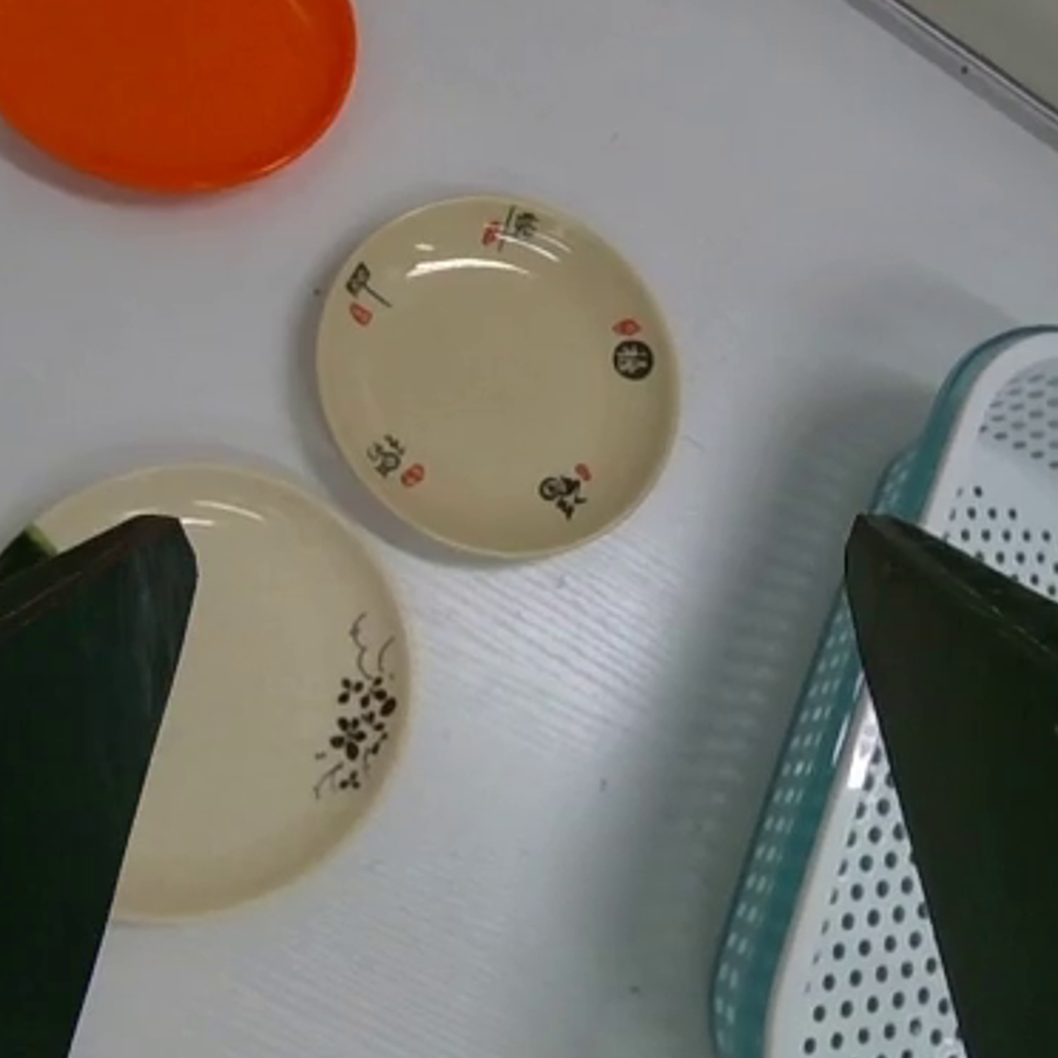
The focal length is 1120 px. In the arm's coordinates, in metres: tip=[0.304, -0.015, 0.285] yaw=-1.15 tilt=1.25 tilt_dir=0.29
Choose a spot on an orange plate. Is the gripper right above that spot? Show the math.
Orange plate: pixel (155, 18)
Going straight down, the gripper lands at: (271, 704)
Gap right in the image ≈ -0.067 m
Gap up in the image ≈ 0.263 m
Image right, in the arm's axes = (cos(yaw), sin(yaw)) = (cos(-1.15), sin(-1.15)) = (0.408, -0.913)
Image up, in the arm's axes = (-sin(yaw), cos(yaw)) = (0.913, 0.408)
Move = gap right × image right + gap up × image up = -0.067 × (0.408, -0.913) + 0.263 × (0.913, 0.408) = (0.213, 0.168) m
Goal = tip + move = (0.304, -0.015) + (0.213, 0.168) = (0.517, 0.153) m
Length of the move = √(0.213² + 0.168²) = 0.271 m
Lined up (within 0.02 m)? 0.271 ≥ 0.02, so no
